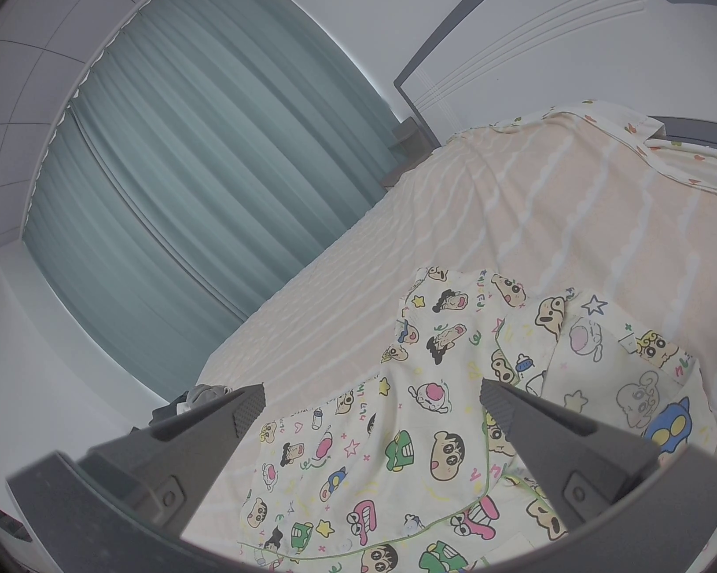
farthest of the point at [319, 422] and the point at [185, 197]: point at [185, 197]
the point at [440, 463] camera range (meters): 0.18
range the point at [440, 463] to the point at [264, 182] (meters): 1.54
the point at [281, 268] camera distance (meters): 1.54
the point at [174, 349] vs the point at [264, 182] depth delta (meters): 0.37
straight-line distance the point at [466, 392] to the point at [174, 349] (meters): 2.32
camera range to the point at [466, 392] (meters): 0.22
